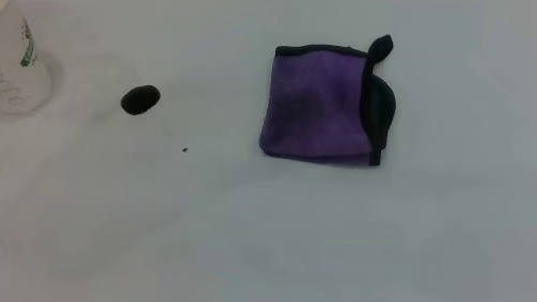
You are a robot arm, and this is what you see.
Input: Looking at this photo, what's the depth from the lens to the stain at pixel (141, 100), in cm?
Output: 61.4
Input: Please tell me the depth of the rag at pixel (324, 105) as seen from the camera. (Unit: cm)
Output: 58.4
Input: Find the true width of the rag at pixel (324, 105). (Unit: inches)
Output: 4.6
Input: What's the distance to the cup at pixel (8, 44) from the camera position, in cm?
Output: 55.2
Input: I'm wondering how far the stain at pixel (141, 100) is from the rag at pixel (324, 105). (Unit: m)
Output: 0.174
